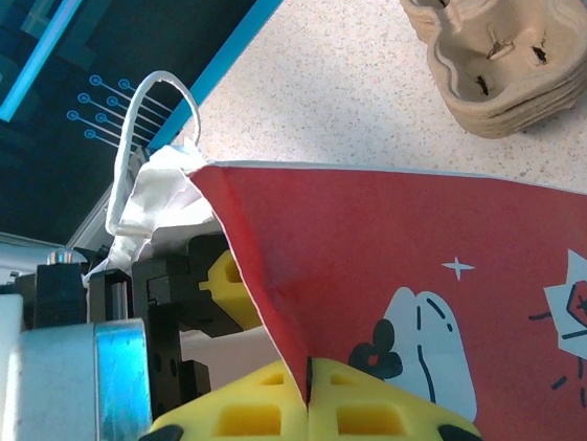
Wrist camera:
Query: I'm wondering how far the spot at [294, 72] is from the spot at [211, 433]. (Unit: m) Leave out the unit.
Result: 0.554
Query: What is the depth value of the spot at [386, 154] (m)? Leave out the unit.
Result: 0.437
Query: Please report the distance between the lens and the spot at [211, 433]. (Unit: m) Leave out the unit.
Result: 0.062
